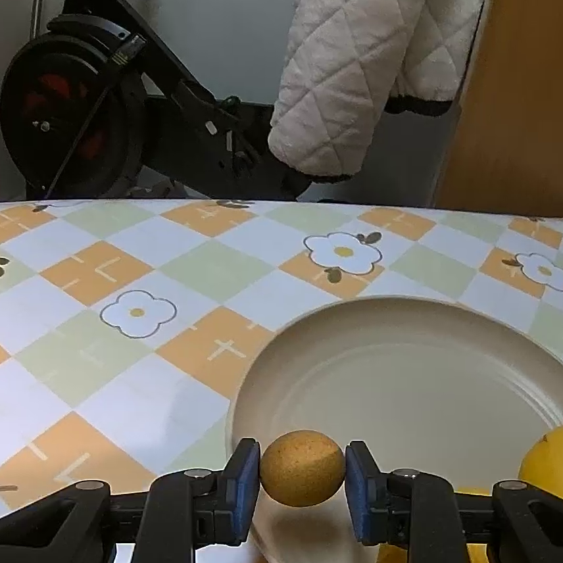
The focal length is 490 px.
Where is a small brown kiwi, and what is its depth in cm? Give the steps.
Pixel: (302, 469)
Opposite edges: (302, 430), (302, 507)
Size in pixels = 507 - 430 = 77 px
Real size ~ 2.4 cm
Depth = focal length * real size / size in pixels = 490 * 2.4 / 77 = 15.3 cm
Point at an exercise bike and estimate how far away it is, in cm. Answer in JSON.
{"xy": [100, 108], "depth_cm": 96.8}
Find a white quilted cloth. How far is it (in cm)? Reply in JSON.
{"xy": [377, 35], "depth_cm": 60.5}
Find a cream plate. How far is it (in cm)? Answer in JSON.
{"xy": [416, 377], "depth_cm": 25.4}
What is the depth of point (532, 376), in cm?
25.6
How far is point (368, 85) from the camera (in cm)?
65.9
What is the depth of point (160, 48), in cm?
88.7
